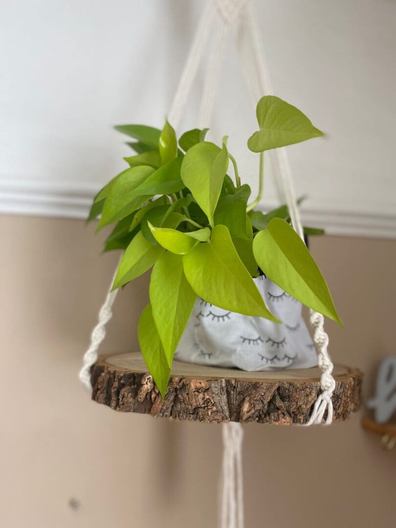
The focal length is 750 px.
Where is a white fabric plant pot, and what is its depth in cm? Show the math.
Position in the image: (249, 336)
Opposite edges: (180, 340), (309, 332)
Span in the image = √((309 − 180)² + (340 − 332)²) = 129 px
Actual span ≈ 13.9 cm
Distance from the camera = focal length × actual span / span in the image = 750 × 13.9 / 129 = 80.8 cm
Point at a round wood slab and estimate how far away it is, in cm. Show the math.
Position in the image: (219, 392)
Opposite edges: (93, 386), (359, 398)
Span in the image = √((359 − 93)² + (398 − 386)²) = 266 px
Actual span ≈ 25.4 cm
Distance from the camera = focal length × actual span / span in the image = 750 × 25.4 / 266 = 71.6 cm
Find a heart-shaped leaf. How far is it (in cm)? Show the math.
Position in the image: (170, 301)
Opposite edges: (167, 251), (170, 365)
Span in the image = √((170 − 167)² + (365 − 251)²) = 114 px
Actual span ≈ 10.5 cm
Distance from the camera = focal length × actual span / span in the image = 750 × 10.5 / 114 = 69.1 cm
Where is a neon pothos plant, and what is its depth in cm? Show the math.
Position in the image: (204, 229)
Opposite edges: (164, 396), (261, 98)
Span in the image = √((261 − 164)² + (396 − 98)²) = 313 px
Actual span ≈ 29.1 cm
Distance from the camera = focal length × actual span / span in the image = 750 × 29.1 / 313 = 69.7 cm
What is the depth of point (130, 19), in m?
1.041
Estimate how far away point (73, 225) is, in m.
0.991
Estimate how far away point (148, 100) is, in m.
1.033
